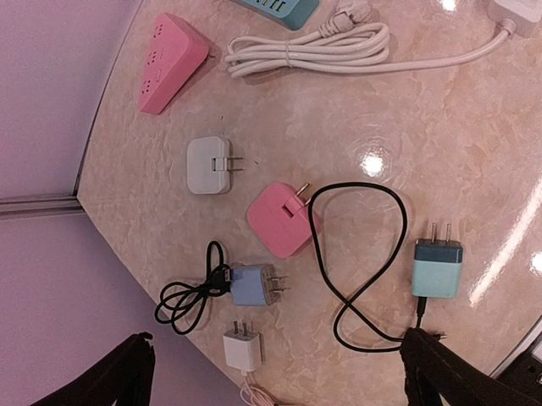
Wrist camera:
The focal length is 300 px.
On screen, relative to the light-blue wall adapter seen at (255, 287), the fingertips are lower.
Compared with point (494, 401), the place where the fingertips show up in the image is higher.
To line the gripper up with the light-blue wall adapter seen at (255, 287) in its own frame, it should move 17 mm left and 119 mm down.
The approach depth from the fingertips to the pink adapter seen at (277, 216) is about 194 mm.
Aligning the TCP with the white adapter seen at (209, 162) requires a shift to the left.
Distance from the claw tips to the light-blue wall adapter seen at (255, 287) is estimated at 205 mm.
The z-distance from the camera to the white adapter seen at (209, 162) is 330 mm.
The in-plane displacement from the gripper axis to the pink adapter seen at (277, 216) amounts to 5 mm right and 52 mm down.
